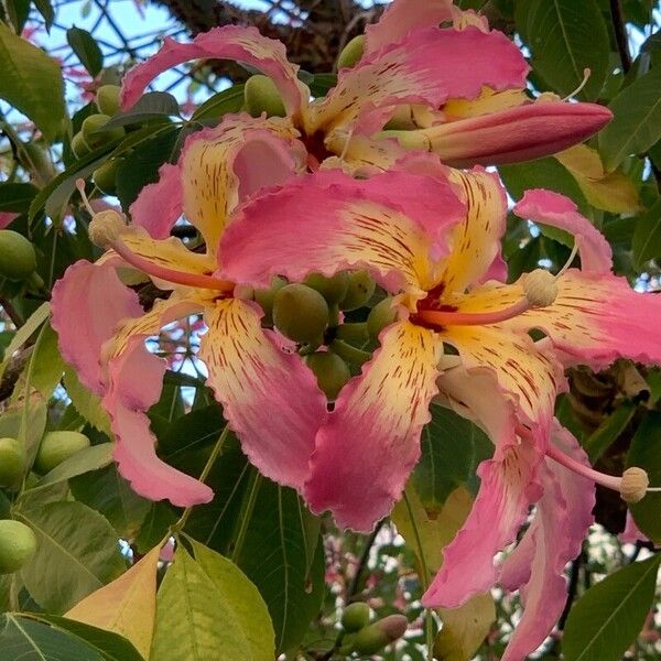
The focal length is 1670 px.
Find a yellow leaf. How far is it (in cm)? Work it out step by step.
Pixel: (125, 604)
Endpoints: (101, 628), (160, 549)
Span in the image = √((160 - 101)² + (628 - 549)²) = 99 px
Actual span ≈ 3.1 cm
Distance = focal length × actual span / span in the image = 1670 × 3.1 / 99 = 52.3 cm
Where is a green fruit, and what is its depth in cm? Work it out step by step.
Pixel: (300, 313)
Endpoints: (282, 288), (320, 343)
Span in the image = √((320 - 282)² + (343 - 288)²) = 67 px
Actual span ≈ 2.2 cm
Distance = focal length × actual span / span in the image = 1670 × 2.2 / 67 = 54.8 cm
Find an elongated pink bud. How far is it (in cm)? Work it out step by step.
Pixel: (509, 132)
Endpoints: (381, 134), (610, 117)
Span in the image = √((610 - 381)² + (134 - 117)²) = 230 px
Actual span ≈ 7.4 cm
Distance = focal length × actual span / span in the image = 1670 × 7.4 / 230 = 53.7 cm
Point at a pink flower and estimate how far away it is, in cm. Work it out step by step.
Pixel: (194, 288)
Endpoints: (187, 139), (194, 502)
Span in the image = √((194 - 187)² + (502 - 139)²) = 363 px
Actual span ≈ 11.5 cm
Distance = focal length × actual span / span in the image = 1670 × 11.5 / 363 = 52.9 cm
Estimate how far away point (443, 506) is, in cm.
68.0
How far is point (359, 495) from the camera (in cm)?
47.5
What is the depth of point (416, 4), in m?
0.57
